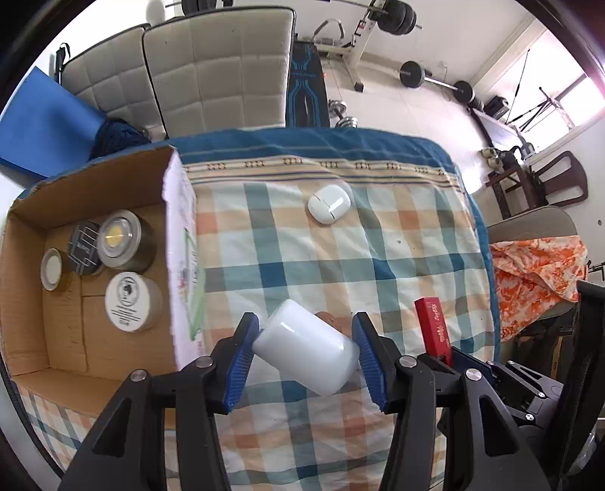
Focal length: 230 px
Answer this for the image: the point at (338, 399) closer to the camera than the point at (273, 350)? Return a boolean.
False
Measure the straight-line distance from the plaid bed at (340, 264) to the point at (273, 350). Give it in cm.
22 centimetres.
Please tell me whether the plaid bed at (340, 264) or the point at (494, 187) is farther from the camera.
The point at (494, 187).
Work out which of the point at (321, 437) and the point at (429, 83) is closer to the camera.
The point at (321, 437).
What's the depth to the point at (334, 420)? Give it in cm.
25 centimetres.
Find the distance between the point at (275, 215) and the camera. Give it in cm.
30 centimetres.
